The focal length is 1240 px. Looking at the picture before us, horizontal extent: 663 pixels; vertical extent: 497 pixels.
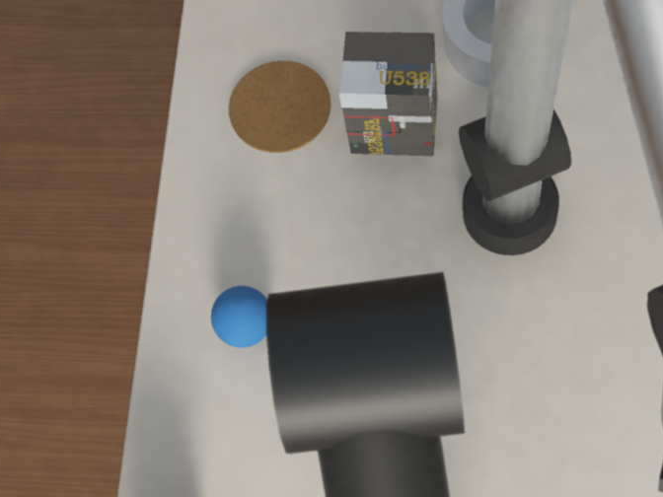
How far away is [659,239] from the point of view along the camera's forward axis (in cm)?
114.9

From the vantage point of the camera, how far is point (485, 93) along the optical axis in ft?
4.026

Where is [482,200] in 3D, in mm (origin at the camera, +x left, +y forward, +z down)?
(-138, 1137, -44)

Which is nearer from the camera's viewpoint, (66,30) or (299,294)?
(299,294)

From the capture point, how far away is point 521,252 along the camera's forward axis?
114.9 cm

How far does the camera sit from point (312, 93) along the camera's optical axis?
1.243 m

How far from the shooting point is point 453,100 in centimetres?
122.8

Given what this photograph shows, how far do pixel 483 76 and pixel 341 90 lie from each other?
0.175 meters

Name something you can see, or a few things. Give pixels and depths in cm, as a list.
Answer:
- box [390,93]: 110.4 cm
- ball [240,317]: 110.3 cm
- coaster [279,106]: 124.1 cm

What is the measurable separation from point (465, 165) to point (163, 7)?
1.095m

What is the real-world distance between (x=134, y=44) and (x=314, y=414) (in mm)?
1758

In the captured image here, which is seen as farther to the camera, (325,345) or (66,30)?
(66,30)

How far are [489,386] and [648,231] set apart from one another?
0.210 m

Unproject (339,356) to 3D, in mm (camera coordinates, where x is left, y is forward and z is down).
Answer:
(-3, 447, 39)

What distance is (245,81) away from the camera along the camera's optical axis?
49.46 inches

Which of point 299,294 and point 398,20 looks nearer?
point 299,294

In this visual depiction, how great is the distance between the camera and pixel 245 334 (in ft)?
3.635

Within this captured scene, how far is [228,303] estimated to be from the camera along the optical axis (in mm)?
1109
